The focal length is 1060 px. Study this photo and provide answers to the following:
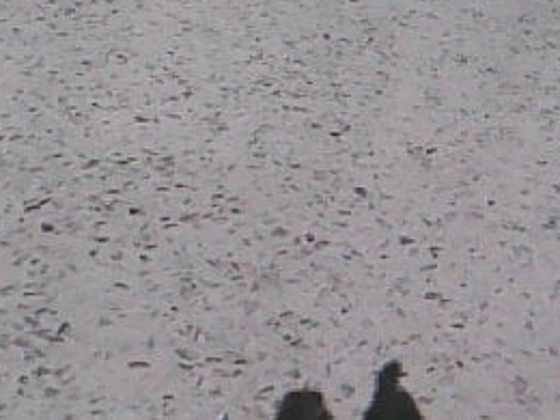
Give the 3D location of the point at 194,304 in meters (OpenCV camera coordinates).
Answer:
(-0.016, 0.017, 0.199)

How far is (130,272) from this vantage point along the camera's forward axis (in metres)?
0.204

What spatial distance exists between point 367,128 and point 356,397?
0.087 metres

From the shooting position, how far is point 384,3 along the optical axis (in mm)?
310

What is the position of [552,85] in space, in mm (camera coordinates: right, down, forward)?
(73, -34, 281)

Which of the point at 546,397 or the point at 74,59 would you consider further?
the point at 74,59

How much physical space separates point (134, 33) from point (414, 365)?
0.129 m

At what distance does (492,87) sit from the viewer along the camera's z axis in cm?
27.6

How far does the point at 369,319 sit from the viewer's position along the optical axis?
0.200m

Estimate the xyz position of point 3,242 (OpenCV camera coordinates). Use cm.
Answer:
(-5.2, 0.6, 20.7)

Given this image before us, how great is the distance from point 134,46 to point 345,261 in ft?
0.308

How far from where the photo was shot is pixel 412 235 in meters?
0.222

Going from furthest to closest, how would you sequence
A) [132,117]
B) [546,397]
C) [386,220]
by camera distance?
[132,117], [386,220], [546,397]

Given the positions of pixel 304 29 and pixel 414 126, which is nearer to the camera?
pixel 414 126

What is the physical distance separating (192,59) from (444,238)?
87mm

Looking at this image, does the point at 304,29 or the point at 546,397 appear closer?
the point at 546,397

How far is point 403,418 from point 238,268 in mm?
106

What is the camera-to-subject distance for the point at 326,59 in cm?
27.9

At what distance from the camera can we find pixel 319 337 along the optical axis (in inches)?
7.68

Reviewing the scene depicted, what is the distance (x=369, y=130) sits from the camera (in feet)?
0.828

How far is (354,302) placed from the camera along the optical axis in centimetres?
20.4

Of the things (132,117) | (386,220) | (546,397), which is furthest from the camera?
(132,117)

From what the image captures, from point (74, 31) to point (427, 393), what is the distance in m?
0.141
